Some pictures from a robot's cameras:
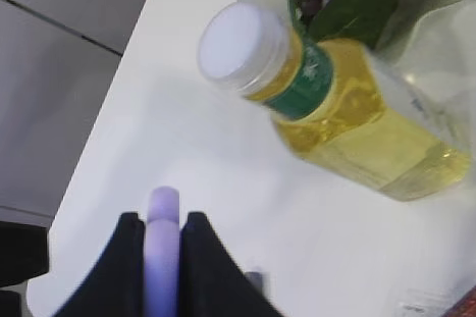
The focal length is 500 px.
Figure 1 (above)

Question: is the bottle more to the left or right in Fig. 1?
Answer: Right

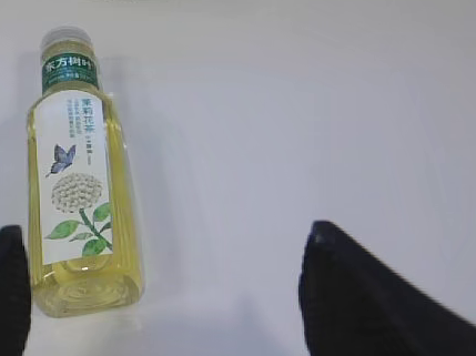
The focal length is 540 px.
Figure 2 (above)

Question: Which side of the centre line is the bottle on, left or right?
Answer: Left

